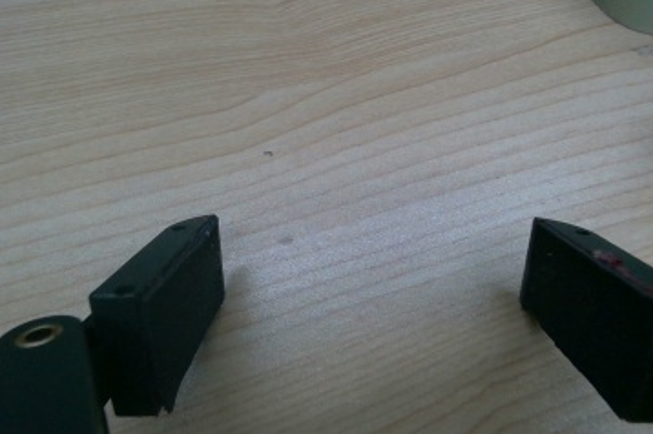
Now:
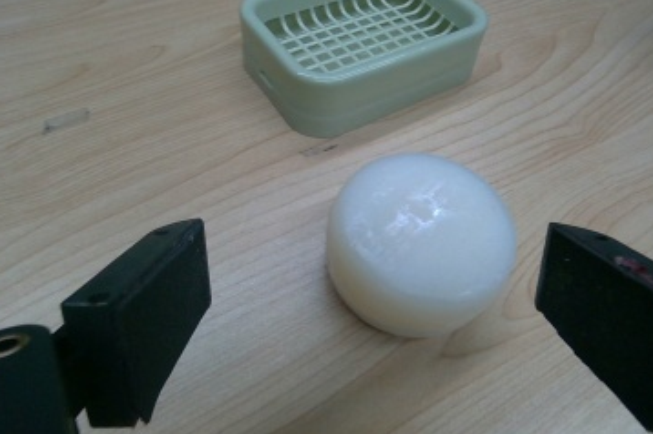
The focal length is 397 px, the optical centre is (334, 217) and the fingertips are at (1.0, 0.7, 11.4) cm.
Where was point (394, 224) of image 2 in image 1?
out of view
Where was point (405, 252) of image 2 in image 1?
out of view
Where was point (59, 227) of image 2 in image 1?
[350, 90]
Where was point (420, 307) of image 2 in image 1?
out of view
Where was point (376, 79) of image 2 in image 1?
out of view
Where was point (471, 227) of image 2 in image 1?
out of view
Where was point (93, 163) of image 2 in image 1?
[378, 29]
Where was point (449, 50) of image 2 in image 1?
out of view
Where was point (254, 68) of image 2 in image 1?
out of view
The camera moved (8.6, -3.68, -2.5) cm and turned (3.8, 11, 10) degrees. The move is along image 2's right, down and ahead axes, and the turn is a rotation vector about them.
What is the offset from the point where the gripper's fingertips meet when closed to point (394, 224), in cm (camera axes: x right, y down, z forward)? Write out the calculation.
Same point in image 1: out of view, so can't triangulate
Depth ≈ 13.1 cm
Right of the camera = (x - centre x) * depth / focal length = (394 - 334) * 13.1 / 397 = 2.0 cm
Down from the camera = (y - centre y) * depth / focal length = (224 - 217) * 13.1 / 397 = 0.2 cm
From the fingertips = (right, down, depth) - fingertips = (2.0, 0.2, 13.1) - (1.0, 0.7, 11.4) = (1.0, -0.5, 1.7) cm
Between the fingers? no
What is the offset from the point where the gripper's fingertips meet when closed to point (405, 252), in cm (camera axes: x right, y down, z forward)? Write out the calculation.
Same point in image 1: out of view, so can't triangulate
Depth ≈ 12.7 cm
Right of the camera = (x - centre x) * depth / focal length = (405 - 334) * 12.7 / 397 = 2.3 cm
Down from the camera = (y - centre y) * depth / focal length = (252 - 217) * 12.7 / 397 = 1.1 cm
From the fingertips = (right, down, depth) - fingertips = (2.3, 1.1, 12.7) - (1.0, 0.7, 11.4) = (1.3, 0.4, 1.3) cm
Between the fingers? maybe
